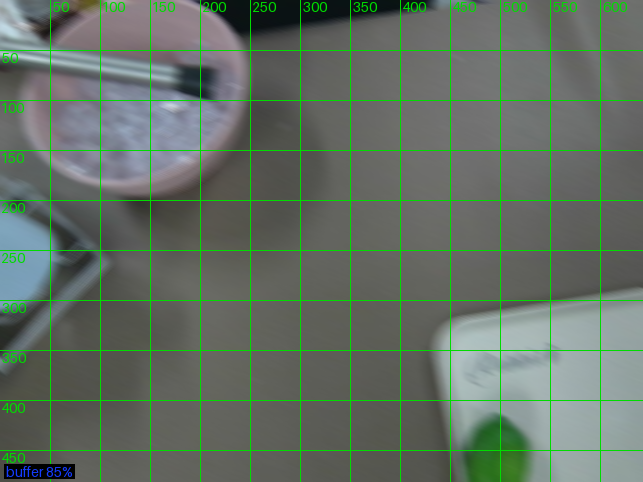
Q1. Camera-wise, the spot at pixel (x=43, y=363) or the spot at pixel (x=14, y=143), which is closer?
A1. The spot at pixel (x=43, y=363)

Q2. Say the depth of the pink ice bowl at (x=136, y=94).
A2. 45.3 centimetres

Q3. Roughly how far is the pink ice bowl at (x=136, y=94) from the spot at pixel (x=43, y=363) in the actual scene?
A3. 27.1 centimetres

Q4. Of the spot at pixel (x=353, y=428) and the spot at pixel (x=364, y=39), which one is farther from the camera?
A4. The spot at pixel (x=364, y=39)

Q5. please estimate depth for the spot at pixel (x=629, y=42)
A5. 54.8 centimetres

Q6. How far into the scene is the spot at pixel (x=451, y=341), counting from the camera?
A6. 44.1 centimetres

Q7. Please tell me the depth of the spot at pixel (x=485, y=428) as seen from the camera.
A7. 39.0 centimetres

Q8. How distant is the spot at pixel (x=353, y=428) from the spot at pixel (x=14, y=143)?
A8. 46.7 centimetres

